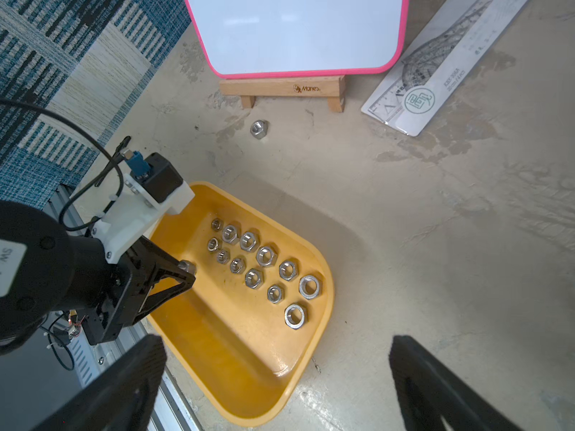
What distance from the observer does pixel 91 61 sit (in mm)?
517

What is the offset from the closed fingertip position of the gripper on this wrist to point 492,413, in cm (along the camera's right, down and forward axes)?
(5.4, -0.4, -3.3)

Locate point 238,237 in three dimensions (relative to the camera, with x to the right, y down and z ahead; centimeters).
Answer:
(-7.0, 2.9, 33.7)

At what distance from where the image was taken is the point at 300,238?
23.9 cm

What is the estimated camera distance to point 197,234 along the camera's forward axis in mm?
363

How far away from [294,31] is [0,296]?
0.329 m

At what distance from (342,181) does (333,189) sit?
15mm

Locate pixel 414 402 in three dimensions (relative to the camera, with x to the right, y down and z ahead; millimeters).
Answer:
(43, 60, 86)

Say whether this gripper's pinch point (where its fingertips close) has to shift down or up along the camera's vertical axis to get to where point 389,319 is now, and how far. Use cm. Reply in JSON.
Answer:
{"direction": "down", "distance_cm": 4.8}

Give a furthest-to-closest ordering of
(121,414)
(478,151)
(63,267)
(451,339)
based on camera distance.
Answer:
(478,151) > (451,339) > (63,267) > (121,414)

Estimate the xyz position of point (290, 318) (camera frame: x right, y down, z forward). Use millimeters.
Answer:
(3, 110, 280)

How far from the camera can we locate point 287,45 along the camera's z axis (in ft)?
0.977

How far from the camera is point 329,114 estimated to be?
1.151 feet

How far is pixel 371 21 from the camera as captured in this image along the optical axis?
0.246 metres

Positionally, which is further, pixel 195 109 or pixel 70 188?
pixel 70 188

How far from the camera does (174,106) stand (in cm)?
50.4

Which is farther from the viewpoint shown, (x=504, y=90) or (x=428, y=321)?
(x=504, y=90)

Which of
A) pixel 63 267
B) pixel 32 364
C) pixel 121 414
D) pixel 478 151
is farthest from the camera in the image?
pixel 32 364

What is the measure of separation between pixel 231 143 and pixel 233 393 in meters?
0.328

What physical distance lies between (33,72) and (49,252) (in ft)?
1.965

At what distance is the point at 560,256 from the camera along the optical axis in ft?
0.716

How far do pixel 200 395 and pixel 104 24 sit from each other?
27.46 inches

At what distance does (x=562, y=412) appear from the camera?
0.193 m

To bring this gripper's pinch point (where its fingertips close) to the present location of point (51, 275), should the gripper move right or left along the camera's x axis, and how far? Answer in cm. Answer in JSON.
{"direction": "left", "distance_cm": 11.2}

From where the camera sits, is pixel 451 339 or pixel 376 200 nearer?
pixel 451 339

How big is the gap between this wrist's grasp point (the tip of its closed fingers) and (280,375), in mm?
210

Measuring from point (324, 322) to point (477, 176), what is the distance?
21.0cm
